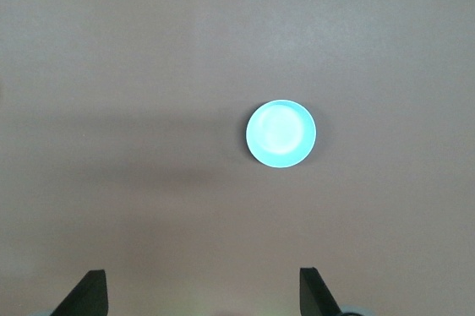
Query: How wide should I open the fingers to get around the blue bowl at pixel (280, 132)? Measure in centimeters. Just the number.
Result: 12.2
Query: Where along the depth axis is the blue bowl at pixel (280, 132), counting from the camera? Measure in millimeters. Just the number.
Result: 603
